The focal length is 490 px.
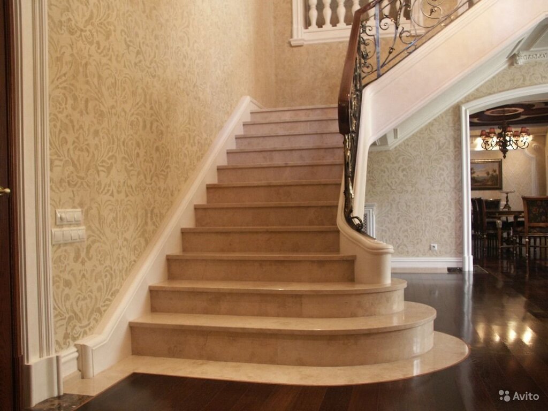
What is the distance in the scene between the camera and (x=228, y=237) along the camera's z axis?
11.0ft

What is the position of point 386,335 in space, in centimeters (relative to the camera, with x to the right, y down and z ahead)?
(56, 65, 246)

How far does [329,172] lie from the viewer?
12.9ft

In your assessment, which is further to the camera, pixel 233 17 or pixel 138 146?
pixel 233 17

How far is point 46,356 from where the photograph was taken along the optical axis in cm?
204

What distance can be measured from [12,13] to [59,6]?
289mm

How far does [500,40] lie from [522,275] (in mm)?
2816

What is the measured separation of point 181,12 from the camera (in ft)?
11.7

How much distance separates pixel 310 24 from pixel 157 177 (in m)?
4.08

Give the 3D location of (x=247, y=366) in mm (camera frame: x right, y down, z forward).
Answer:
(-132, 800, 2424)

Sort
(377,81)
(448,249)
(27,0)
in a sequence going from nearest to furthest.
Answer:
(27,0) → (377,81) → (448,249)

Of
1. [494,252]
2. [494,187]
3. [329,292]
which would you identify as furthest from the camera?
[494,187]

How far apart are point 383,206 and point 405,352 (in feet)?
13.0

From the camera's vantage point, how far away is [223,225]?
3.62m

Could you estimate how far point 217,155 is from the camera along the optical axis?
416 centimetres

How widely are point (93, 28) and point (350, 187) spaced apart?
1.70 metres

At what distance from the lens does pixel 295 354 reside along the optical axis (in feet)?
7.93

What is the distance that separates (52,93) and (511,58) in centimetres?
561

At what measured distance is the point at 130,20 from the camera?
9.32ft

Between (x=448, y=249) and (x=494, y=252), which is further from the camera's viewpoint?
(x=494, y=252)

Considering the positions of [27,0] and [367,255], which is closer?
[27,0]

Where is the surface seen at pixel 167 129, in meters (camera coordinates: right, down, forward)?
(-0.71, -0.51, 3.26)

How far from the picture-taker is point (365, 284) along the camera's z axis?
2736 mm
